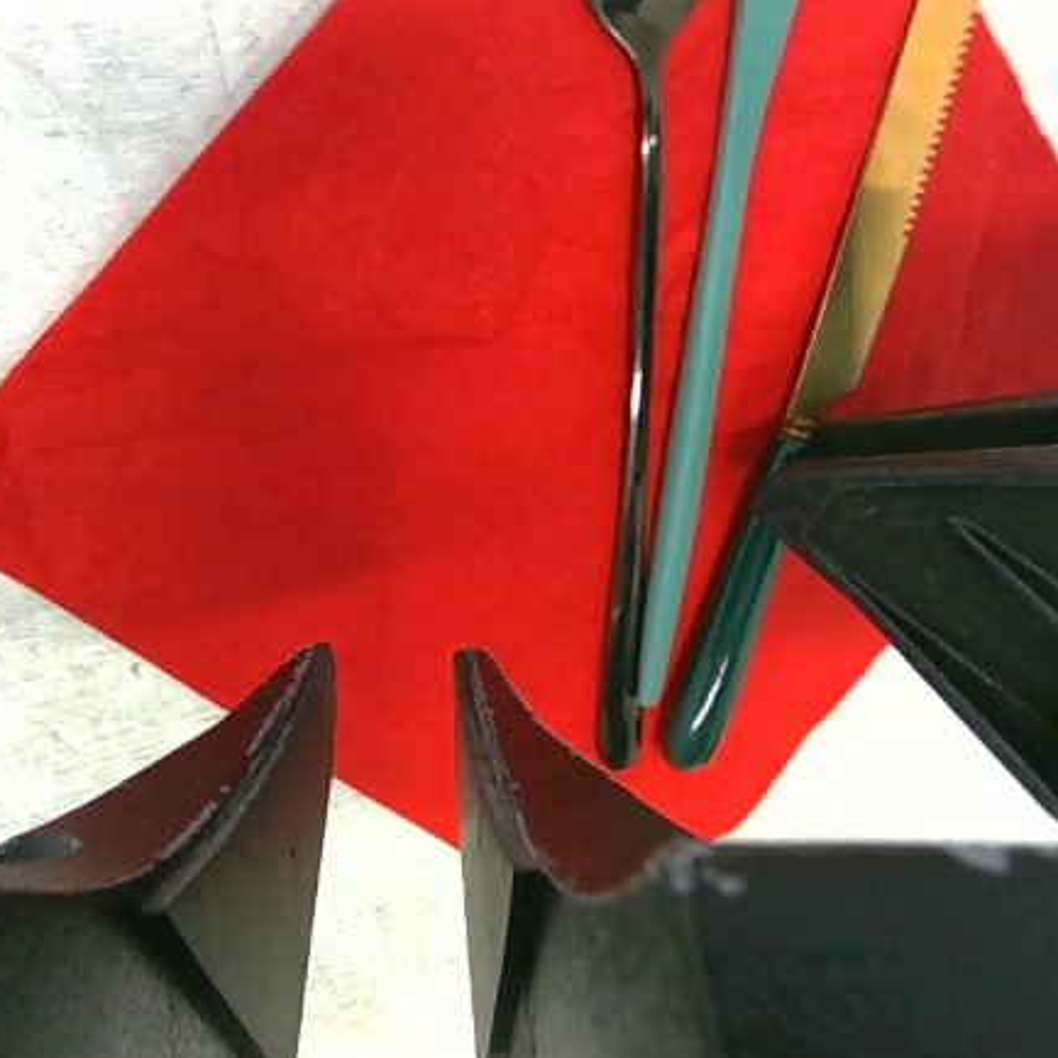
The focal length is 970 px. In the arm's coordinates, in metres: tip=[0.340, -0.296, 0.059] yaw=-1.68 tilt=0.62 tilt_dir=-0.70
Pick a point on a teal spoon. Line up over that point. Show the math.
Teal spoon: pixel (704, 355)
Spot straight below the gripper: (329, 573)
Gap right in the image ≈ 0.076 m
Gap up in the image ≈ 0.038 m
Image right, in the arm's axes = (cos(yaw), sin(yaw)) = (cos(-1.68), sin(-1.68)) = (-0.109, -0.994)
Image up, in the arm's axes = (-sin(yaw), cos(yaw)) = (0.994, -0.109)
Move = gap right × image right + gap up × image up = 0.076 × (-0.109, -0.994) + 0.038 × (0.994, -0.109) = (0.029, -0.080) m
Goal = tip + move = (0.340, -0.296) + (0.029, -0.080) = (0.369, -0.376) m
Length of the move = √(0.029² + (-0.080)²) = 0.085 m
Lined up to begin with (within 0.02 m)? 0.085 ≥ 0.02, so no
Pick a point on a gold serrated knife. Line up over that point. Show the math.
Gold serrated knife: pixel (888, 196)
Spot straight below the gripper: (329, 573)
Gap right in the image ≈ 0.118 m
Gap up in the image ≈ 0.067 m
Image right, in the arm's axes = (cos(yaw), sin(yaw)) = (cos(-1.68), sin(-1.68)) = (-0.109, -0.994)
Image up, in the arm's axes = (-sin(yaw), cos(yaw)) = (0.994, -0.109)
Move = gap right × image right + gap up × image up = 0.118 × (-0.109, -0.994) + 0.067 × (0.994, -0.109) = (0.054, -0.125) m
Goal = tip + move = (0.340, -0.296) + (0.054, -0.125) = (0.394, -0.421) m
Length of the move = √(0.054² + (-0.125)²) = 0.136 m
Lined up to begin with (within 0.02 m)? 0.136 ≥ 0.02, so no
